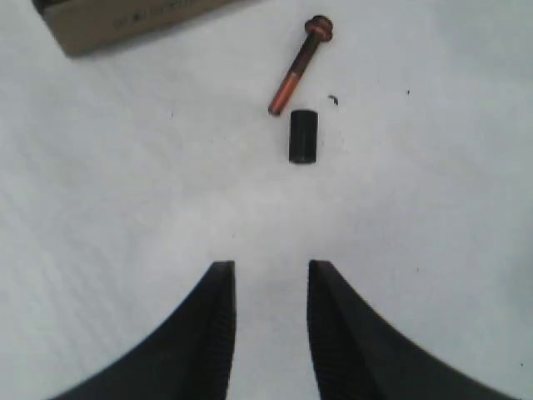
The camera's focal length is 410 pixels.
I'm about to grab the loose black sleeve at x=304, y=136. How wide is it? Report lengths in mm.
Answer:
It's about 17mm across.
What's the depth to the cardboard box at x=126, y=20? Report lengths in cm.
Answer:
Looks like 22.2cm.
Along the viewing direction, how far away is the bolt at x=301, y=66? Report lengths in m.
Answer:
It's roughly 0.259m from the lens.
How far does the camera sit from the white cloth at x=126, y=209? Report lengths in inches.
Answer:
The white cloth at x=126, y=209 sits about 9.3in away.
